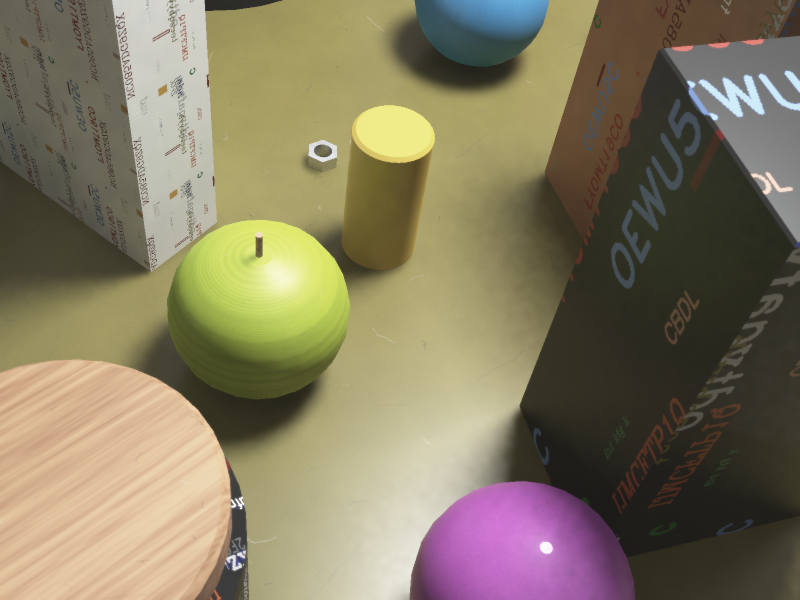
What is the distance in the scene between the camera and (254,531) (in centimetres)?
32.6

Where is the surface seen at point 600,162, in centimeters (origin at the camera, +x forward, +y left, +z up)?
(40.0, -8.4, 5.7)

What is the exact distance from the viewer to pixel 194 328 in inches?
12.64

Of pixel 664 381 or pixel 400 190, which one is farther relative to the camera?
pixel 400 190

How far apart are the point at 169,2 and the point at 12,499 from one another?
0.173 m

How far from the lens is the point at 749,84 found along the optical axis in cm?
23.3

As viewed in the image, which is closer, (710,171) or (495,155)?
(710,171)

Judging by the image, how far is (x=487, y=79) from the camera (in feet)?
1.614

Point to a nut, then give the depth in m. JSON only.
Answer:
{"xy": [324, 151], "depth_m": 0.442}

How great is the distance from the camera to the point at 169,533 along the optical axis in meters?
0.207

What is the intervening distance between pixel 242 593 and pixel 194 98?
7.45 inches

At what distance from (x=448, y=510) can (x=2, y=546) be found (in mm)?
131

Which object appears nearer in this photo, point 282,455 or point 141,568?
point 141,568

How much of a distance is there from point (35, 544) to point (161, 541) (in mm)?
26

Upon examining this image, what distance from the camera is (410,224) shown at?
1.270 ft

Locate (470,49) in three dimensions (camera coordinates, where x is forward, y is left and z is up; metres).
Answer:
(0.464, -0.034, 0.121)

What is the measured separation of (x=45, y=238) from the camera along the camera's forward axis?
0.395m

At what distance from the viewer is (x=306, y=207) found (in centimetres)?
42.2
